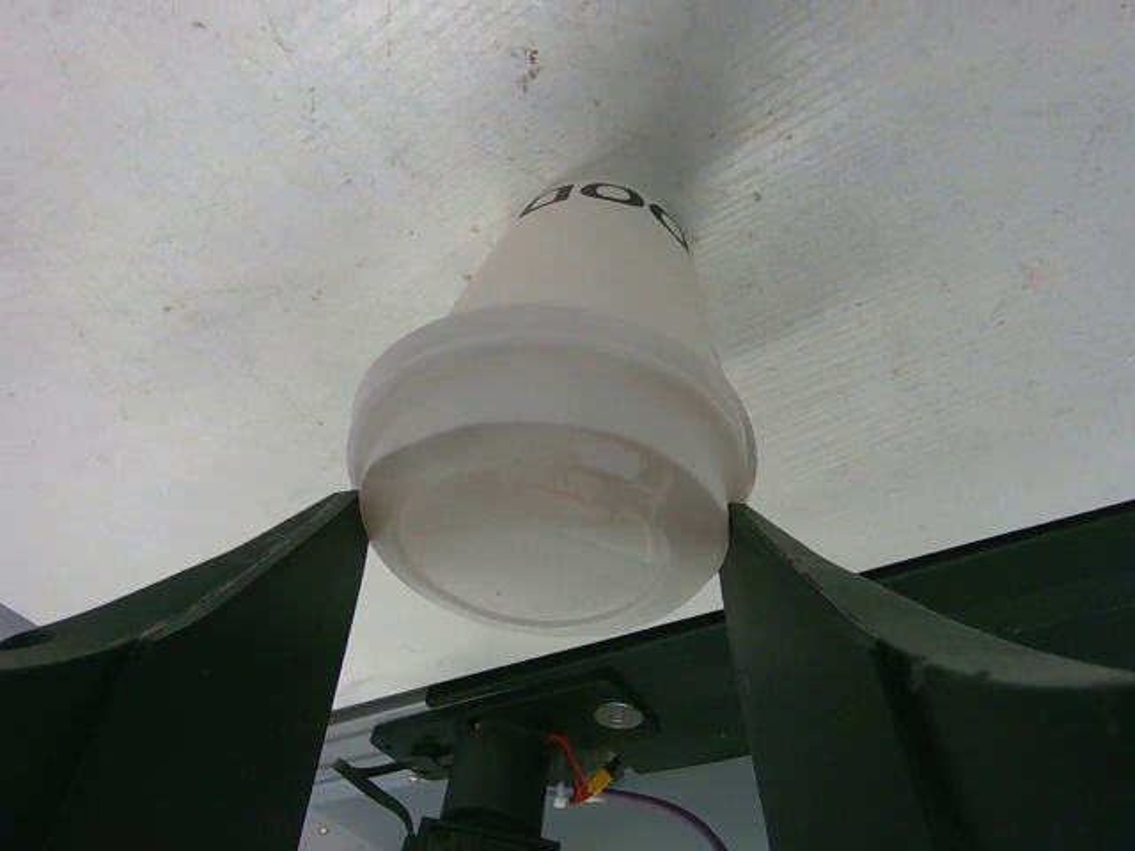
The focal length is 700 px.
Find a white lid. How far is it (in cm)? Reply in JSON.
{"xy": [550, 460], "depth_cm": 12.3}
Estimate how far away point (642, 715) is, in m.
0.430
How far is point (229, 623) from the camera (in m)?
0.089
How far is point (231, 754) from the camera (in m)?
0.091
